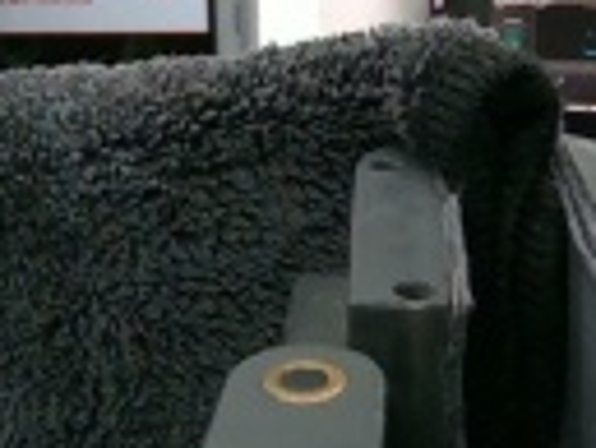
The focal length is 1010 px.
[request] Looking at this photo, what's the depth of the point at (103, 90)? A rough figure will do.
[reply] That's 14 centimeters.
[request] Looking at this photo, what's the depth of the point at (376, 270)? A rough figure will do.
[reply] That's 8 centimeters.
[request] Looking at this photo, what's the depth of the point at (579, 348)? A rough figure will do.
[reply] That's 9 centimeters.
